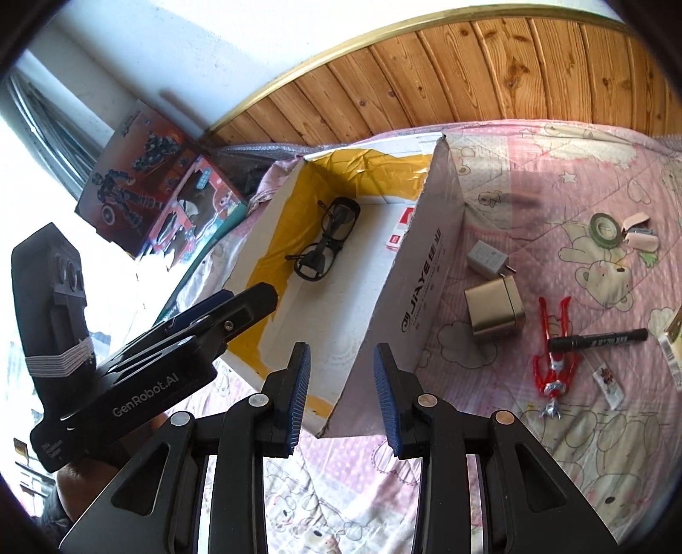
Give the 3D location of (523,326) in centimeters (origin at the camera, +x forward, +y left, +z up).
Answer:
(19.9, -17.3, -4.1)

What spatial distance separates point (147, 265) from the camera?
0.686 meters

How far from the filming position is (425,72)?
12.48 inches

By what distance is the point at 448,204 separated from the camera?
254 millimetres

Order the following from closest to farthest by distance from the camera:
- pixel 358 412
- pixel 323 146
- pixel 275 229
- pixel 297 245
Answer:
pixel 358 412, pixel 275 229, pixel 297 245, pixel 323 146

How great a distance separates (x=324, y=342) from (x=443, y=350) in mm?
153

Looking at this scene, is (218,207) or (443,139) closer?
(443,139)

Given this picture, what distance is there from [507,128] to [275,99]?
484 millimetres

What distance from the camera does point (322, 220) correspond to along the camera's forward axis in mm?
425

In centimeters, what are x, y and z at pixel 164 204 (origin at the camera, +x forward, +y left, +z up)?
(68.5, 55.5, 25.1)

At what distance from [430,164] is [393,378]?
0.202 meters

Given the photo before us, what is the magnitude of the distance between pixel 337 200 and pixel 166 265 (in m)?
0.554

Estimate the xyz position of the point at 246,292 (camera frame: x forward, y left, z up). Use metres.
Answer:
(0.140, 0.050, -0.005)

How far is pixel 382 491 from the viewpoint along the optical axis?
0.665ft

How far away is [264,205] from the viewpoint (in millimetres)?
590

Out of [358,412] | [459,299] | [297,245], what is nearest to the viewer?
[358,412]

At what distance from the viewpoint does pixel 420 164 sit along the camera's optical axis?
0.290 metres

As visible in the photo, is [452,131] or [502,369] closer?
[502,369]

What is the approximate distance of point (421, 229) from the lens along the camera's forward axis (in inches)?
8.28

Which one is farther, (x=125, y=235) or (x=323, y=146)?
(x=125, y=235)

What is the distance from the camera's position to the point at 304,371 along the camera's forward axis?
107 mm

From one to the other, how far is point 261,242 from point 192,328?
267 mm

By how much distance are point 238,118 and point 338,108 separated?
11.63 inches
